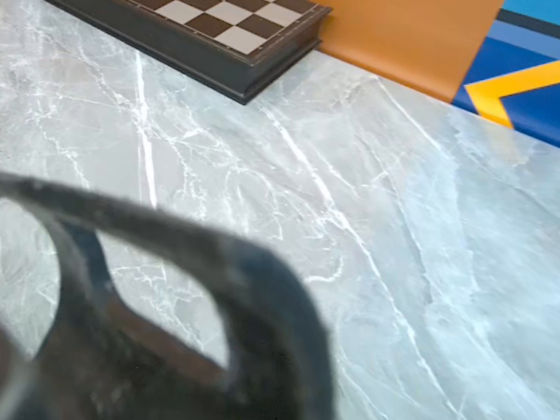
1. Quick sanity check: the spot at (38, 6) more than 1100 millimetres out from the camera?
no
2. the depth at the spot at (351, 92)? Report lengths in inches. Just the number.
19.5
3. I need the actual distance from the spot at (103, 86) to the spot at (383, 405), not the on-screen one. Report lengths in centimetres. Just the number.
30.1
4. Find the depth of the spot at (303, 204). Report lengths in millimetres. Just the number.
379
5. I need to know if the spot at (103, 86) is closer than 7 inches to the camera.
no
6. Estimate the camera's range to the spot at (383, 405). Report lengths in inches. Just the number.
11.7
